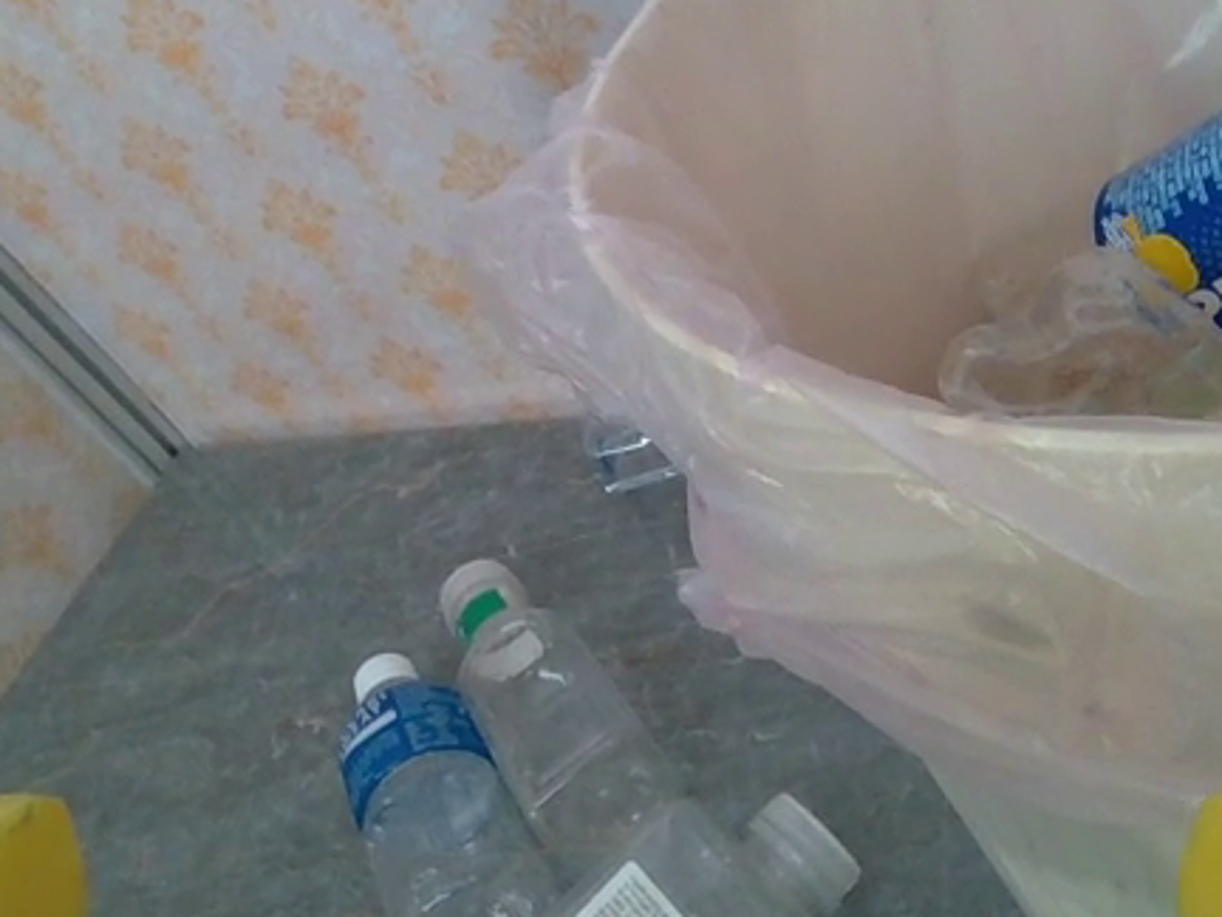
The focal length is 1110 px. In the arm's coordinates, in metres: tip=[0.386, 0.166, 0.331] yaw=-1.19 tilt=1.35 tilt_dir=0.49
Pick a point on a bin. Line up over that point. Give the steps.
Bin: at (980, 578)
Where the gripper would land: below the image
Gap right in the image ≈ 0.033 m
Gap up in the image ≈ 0.050 m
Image right, in the arm's axes = (cos(yaw), sin(yaw)) = (cos(-1.19), sin(-1.19)) = (0.372, -0.928)
Image up, in the arm's axes = (-sin(yaw), cos(yaw)) = (0.928, 0.372)
Move = gap right × image right + gap up × image up = 0.033 × (0.372, -0.928) + 0.050 × (0.928, 0.372) = (0.059, -0.012) m
Goal = tip + move = (0.386, 0.166) + (0.059, -0.012) = (0.445, 0.154) m
Length of the move = √(0.059² + (-0.012)²) = 0.060 m
Already lined up (within 0.02 m)? 0.060 ≥ 0.02, so no
